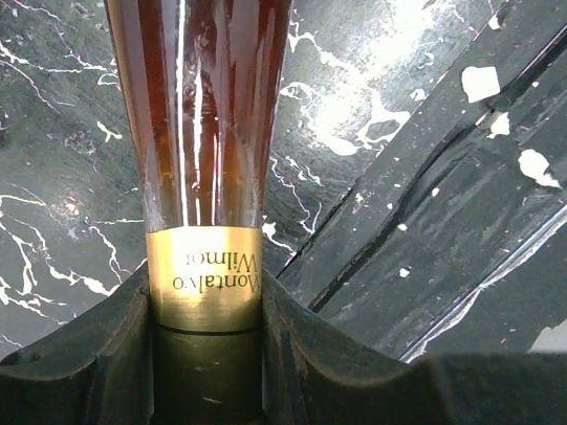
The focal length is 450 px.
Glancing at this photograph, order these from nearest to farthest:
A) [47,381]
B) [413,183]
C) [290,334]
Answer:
[47,381] < [290,334] < [413,183]

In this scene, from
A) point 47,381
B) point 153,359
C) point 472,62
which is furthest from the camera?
point 472,62

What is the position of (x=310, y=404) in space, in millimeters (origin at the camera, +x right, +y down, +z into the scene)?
(4, 28, 66)

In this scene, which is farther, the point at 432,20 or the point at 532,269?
the point at 532,269

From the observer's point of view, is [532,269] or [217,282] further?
[532,269]

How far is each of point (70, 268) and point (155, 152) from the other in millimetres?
209

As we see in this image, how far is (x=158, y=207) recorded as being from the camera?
105mm

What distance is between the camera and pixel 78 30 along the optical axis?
0.23m

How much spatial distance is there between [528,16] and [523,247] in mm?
126

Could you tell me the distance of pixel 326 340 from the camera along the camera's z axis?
0.09 m

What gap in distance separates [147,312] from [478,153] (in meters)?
0.22

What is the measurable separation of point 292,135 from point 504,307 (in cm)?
16.8

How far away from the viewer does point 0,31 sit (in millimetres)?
226

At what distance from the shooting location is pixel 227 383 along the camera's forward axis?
0.345 ft

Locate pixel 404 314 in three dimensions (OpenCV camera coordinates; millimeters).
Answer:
(74, 65, 299)

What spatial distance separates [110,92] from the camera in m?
0.24

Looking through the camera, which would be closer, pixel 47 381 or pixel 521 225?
pixel 47 381

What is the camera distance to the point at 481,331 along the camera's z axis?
0.991 feet

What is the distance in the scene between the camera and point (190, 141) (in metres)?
0.10

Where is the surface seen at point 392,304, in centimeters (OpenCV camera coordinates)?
(6.7, 5.8, 29.7)

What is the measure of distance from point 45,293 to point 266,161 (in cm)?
23.4

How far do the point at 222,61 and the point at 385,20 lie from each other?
0.17m

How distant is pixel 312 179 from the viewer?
265 mm
